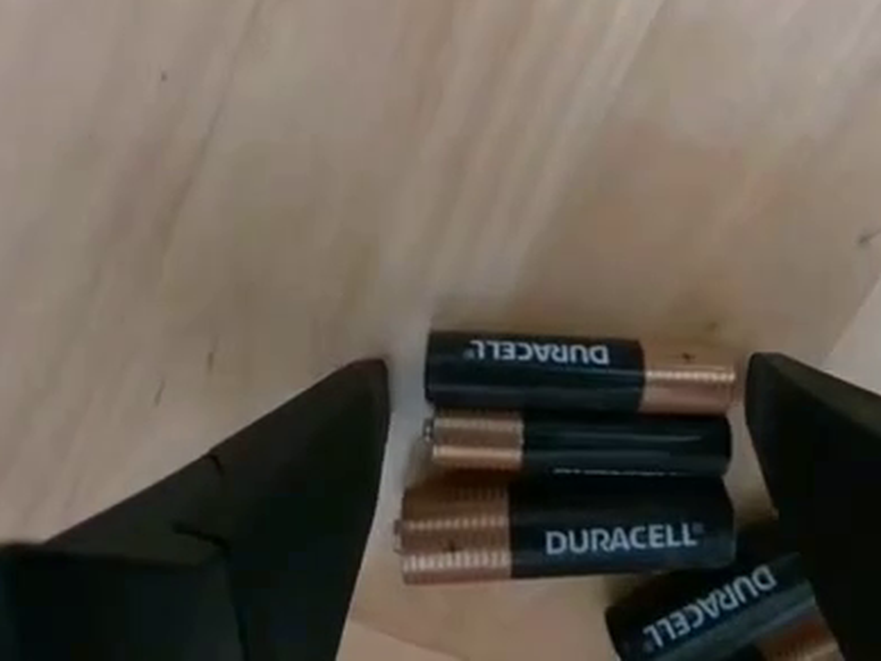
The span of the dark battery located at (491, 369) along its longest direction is 4 cm.
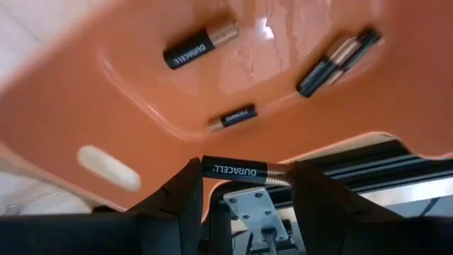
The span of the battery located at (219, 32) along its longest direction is 5 cm.
